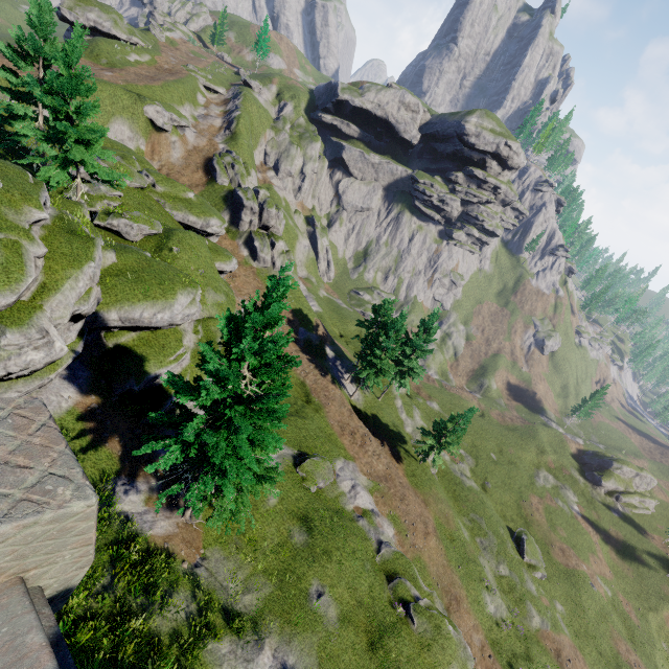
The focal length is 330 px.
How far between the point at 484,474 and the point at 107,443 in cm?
5043

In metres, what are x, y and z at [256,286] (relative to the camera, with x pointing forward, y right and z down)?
(43.78, -10.19, -6.23)

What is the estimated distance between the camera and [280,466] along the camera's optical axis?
24.3 metres

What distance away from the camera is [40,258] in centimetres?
1385

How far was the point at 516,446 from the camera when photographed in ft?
199

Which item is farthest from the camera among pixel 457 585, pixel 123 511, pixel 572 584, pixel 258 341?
pixel 572 584

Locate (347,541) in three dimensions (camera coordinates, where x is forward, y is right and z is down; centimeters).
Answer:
(2216, 87, 1374)

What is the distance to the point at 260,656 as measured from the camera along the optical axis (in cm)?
1431

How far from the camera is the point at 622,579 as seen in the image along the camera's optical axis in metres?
47.1

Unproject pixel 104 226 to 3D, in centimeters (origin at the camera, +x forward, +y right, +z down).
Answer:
(2583, -1780, -835)

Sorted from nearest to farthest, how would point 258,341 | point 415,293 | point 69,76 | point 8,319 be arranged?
1. point 258,341
2. point 8,319
3. point 69,76
4. point 415,293

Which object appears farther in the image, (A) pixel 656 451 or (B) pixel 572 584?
(A) pixel 656 451

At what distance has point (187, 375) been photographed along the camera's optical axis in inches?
844

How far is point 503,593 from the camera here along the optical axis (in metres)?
32.4

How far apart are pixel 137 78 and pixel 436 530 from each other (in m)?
72.0

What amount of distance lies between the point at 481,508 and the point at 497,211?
67065mm

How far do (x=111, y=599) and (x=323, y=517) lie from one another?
13.5 meters

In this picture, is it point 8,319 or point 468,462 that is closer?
point 8,319

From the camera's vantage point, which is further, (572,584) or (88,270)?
(572,584)

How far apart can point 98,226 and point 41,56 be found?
10.8 meters

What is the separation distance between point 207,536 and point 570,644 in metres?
38.5

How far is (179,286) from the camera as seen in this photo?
19.9 metres

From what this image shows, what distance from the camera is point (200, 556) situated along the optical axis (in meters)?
16.2
